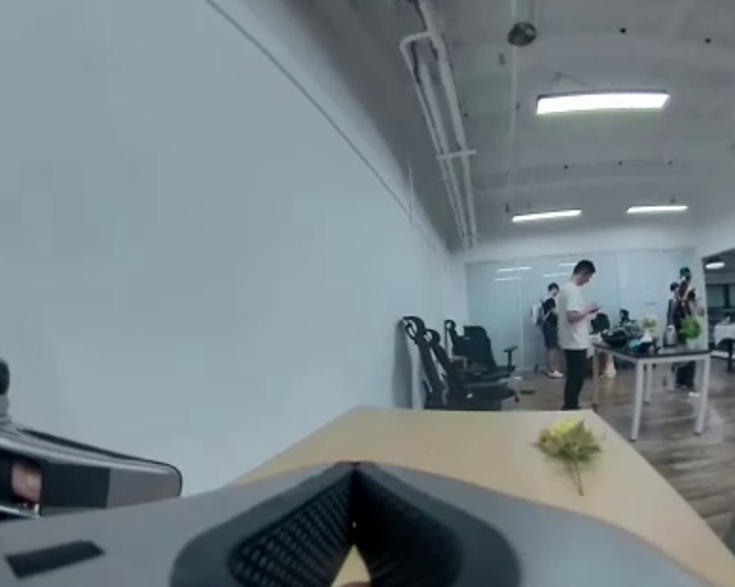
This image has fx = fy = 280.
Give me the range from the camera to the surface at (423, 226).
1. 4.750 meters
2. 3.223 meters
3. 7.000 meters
2.
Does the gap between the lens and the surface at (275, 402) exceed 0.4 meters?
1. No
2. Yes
2.
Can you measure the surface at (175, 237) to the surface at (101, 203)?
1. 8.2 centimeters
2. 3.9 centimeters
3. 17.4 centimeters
3.
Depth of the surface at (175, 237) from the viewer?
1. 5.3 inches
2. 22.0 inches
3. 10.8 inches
2.
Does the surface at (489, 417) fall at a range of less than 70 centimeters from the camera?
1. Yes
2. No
2.
